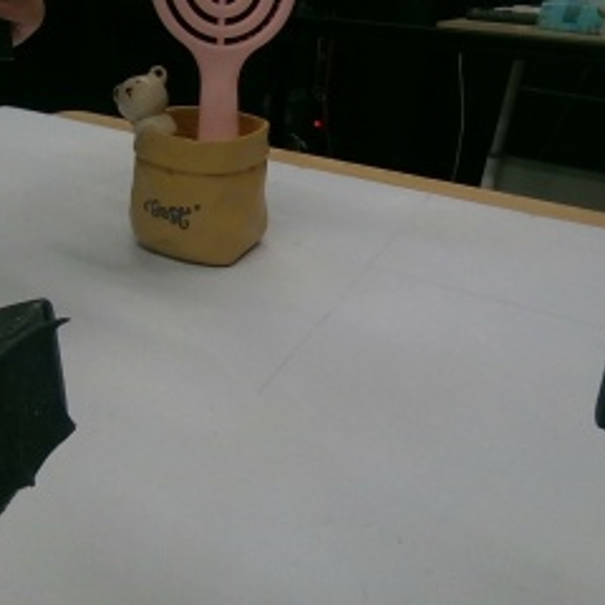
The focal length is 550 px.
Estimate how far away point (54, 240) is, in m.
0.352
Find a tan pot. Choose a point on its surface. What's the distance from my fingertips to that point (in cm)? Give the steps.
Where the fingertips would meet: at (326, 344), depth: about 11.2 cm
Tan pot: at (197, 202), depth: about 30.5 cm
Ahead = object depth - fingertip depth = 30.5 - 11.2 = 19.3 cm
Right of the fingertips: about -5.6 cm
Down from the fingertips: about -6.5 cm
Straight-line distance = sqrt(ahead^2 + right^2 + down^2) = sqrt(19.3^2 + (-5.6)^2 + (-6.5)^2) = 21.1 cm
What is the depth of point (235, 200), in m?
0.312
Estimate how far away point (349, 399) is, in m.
0.233
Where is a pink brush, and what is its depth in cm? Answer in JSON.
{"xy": [223, 28], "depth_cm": 27.5}
